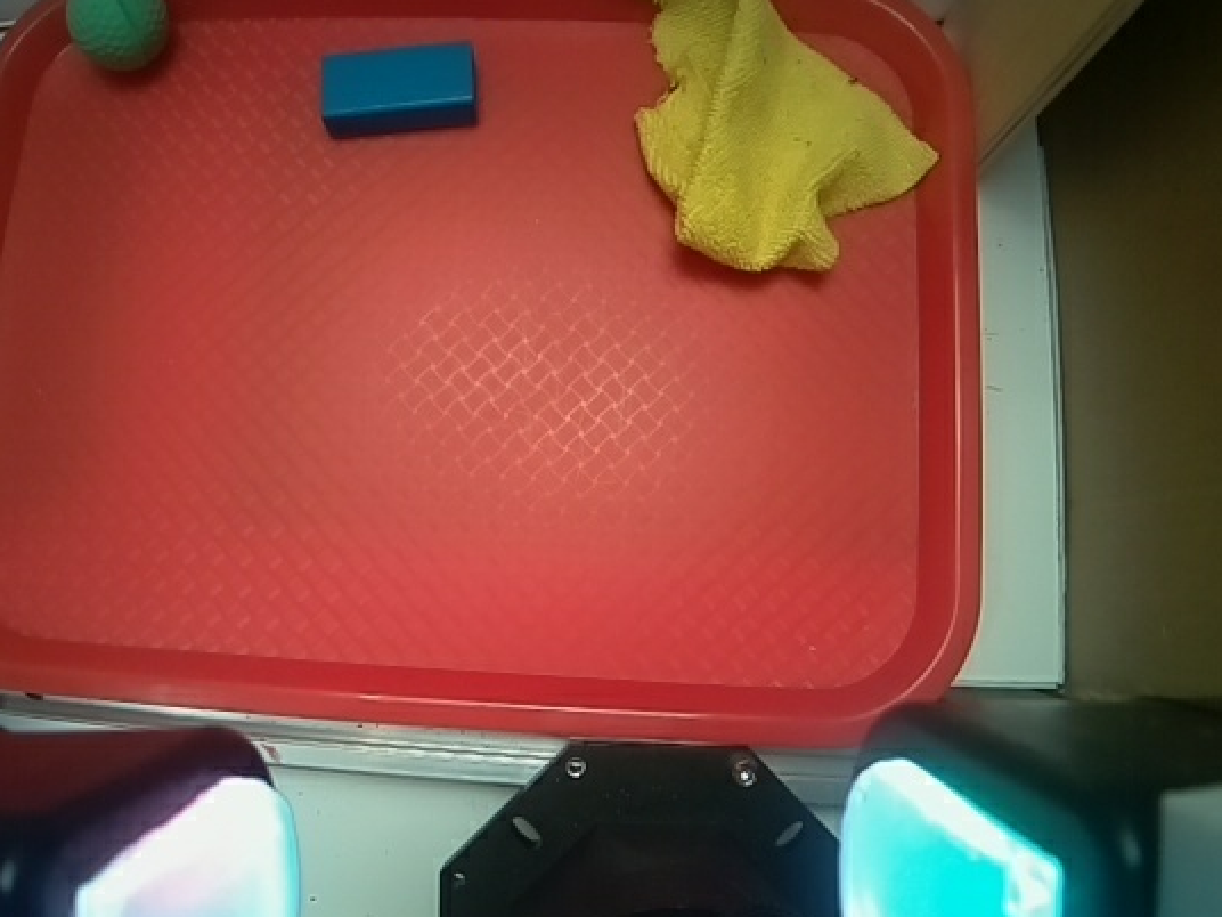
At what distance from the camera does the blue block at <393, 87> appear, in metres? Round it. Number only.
0.29
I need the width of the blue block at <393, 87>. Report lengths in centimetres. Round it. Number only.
3
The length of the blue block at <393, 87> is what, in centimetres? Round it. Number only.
6
